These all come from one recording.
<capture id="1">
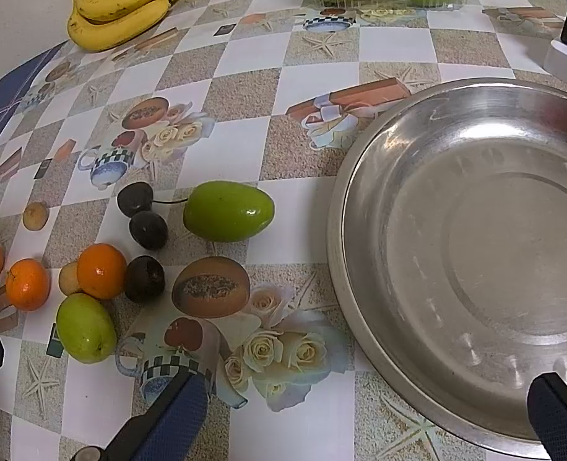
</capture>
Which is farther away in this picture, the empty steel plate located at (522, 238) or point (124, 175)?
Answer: point (124, 175)
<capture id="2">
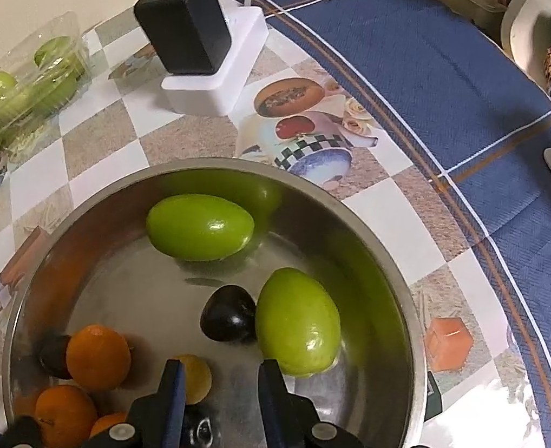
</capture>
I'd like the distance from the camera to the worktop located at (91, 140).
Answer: ~24.4 cm
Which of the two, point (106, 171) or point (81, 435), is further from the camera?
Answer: point (106, 171)
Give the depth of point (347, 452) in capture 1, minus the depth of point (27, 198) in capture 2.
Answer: -6.7 cm
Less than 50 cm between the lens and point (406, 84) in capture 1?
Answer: yes
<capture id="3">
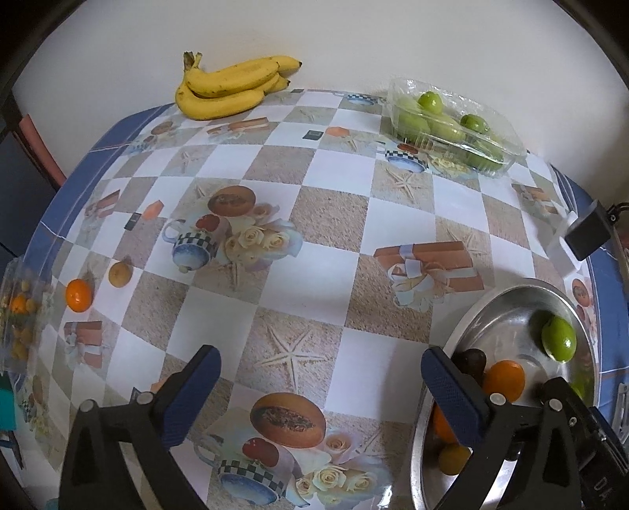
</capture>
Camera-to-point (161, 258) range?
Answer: ~20.0 cm
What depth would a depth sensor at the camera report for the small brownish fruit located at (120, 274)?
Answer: ~17.7 cm
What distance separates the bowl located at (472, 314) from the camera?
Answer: ~14.0 cm
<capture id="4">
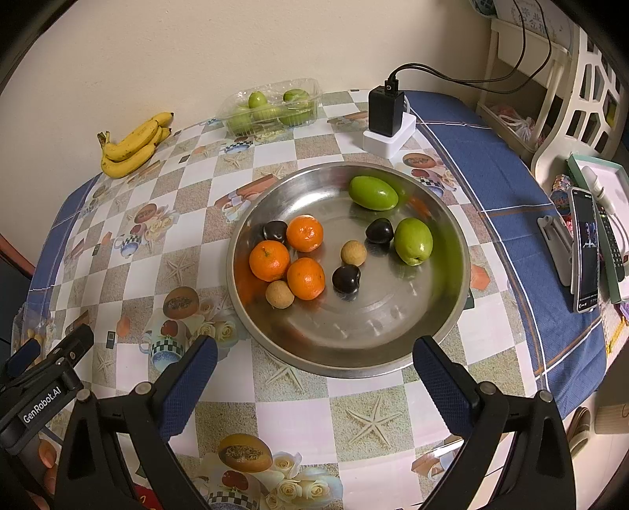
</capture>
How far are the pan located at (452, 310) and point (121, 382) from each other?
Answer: ~37.2 cm
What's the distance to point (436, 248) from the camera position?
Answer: ~23.3 cm
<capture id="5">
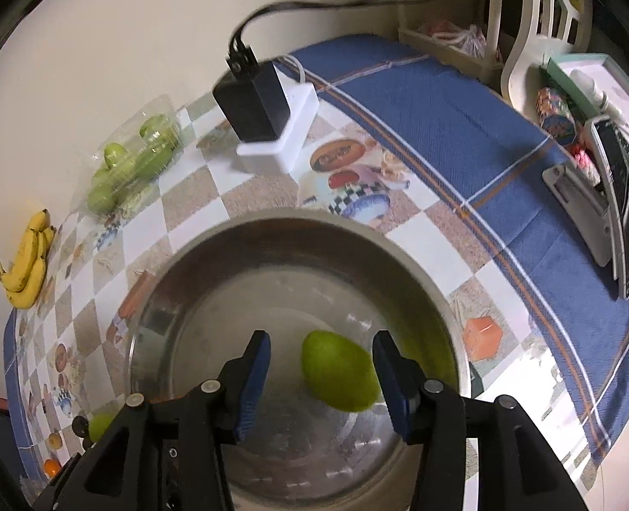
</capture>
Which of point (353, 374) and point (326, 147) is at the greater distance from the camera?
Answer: point (326, 147)
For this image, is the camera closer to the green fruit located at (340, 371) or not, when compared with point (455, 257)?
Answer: yes
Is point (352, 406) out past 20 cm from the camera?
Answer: no
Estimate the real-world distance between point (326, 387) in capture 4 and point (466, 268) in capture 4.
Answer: ~16.8 cm
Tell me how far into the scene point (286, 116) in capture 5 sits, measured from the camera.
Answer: ~21.0 cm
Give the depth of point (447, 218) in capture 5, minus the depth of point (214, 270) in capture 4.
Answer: -8.0 cm
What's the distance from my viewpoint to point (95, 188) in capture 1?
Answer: ~30.8 cm
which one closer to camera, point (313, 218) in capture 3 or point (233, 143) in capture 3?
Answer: point (313, 218) in capture 3
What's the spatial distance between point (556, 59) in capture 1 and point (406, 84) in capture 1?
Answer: ~14.1 cm
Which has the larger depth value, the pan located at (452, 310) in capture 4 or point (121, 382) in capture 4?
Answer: point (121, 382) in capture 4
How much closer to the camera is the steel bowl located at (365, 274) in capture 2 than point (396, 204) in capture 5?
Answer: 3.8 cm
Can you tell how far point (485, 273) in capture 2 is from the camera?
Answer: ~17.0 cm
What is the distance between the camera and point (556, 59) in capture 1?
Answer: ~24.1 cm
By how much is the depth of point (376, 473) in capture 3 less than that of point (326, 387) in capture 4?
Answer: 6.6 cm
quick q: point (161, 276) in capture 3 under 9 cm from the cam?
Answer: no
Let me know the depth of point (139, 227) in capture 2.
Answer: ~19.4 cm
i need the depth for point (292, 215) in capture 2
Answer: ~17.6 cm
